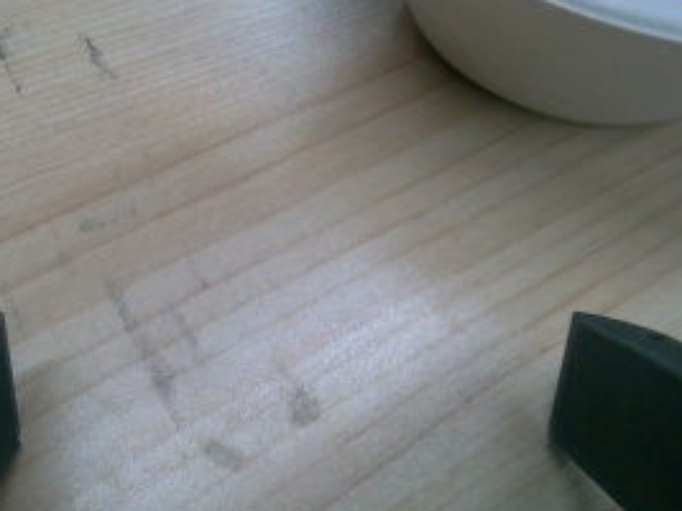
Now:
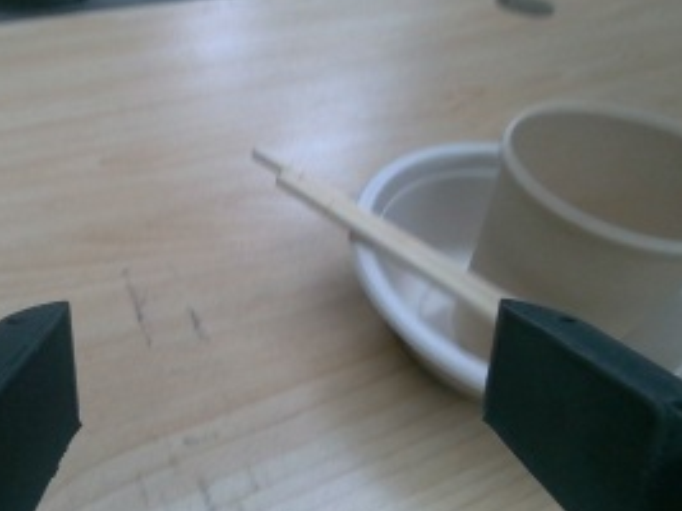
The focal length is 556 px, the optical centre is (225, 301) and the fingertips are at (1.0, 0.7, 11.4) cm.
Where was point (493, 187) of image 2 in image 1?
out of view
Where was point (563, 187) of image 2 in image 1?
out of view
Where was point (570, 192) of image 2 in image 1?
out of view
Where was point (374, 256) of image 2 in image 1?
out of view
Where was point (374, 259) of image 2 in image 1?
out of view
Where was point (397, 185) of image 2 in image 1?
out of view
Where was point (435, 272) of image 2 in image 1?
out of view
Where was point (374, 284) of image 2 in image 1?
out of view
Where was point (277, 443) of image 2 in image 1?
[235, 214]
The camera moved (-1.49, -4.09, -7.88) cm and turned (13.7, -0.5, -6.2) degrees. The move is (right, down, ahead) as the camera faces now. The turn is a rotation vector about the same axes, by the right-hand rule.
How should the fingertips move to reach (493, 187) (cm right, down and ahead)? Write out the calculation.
In image 1: out of view, so can't triangulate
Depth by eye ~ 18.9 cm
Right of the camera = (x - centre x) * depth / focal length = (493 - 225) * 18.9 / 556 = 9.1 cm
Down from the camera = (y - centre y) * depth / focal length = (187 - 301) * 18.9 / 556 = -3.9 cm
Offset = (right, down, depth) - fingertips = (9.1, -3.9, 18.9) - (1.0, 0.7, 11.4) = (8.1, -4.6, 7.5) cm
Would the fingertips close on that exact spot? no
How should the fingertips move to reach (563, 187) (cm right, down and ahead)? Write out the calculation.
In image 1: out of view, so can't triangulate
Depth by eye ~ 20.8 cm
Right of the camera = (x - centre x) * depth / focal length = (563 - 225) * 20.8 / 556 = 12.6 cm
Down from the camera = (y - centre y) * depth / focal length = (187 - 301) * 20.8 / 556 = -4.3 cm
Offset = (right, down, depth) - fingertips = (12.6, -4.3, 20.8) - (1.0, 0.7, 11.4) = (11.6, -5.0, 9.4) cm
Would the fingertips close on that exact spot? no
